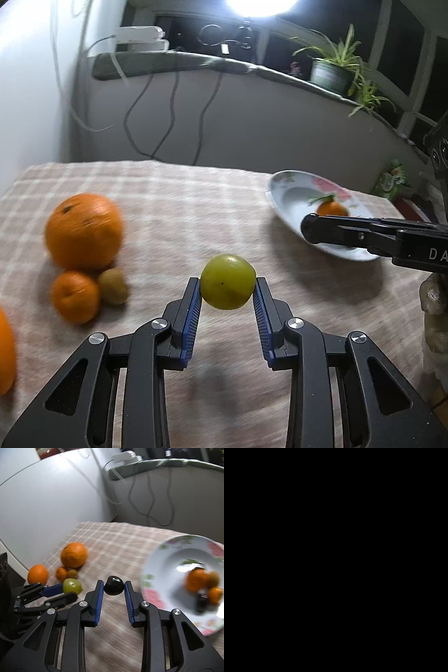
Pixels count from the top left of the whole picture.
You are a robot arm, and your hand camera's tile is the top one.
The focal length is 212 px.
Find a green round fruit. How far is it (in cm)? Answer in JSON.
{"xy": [227, 281], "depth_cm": 10.5}
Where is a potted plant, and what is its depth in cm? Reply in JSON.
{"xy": [333, 67], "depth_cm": 47.1}
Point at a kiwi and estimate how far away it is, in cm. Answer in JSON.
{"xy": [113, 287], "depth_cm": 13.1}
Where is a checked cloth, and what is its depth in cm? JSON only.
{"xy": [177, 213], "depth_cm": 22.7}
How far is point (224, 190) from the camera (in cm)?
28.1
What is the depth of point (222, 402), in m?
0.101
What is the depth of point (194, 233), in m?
0.211
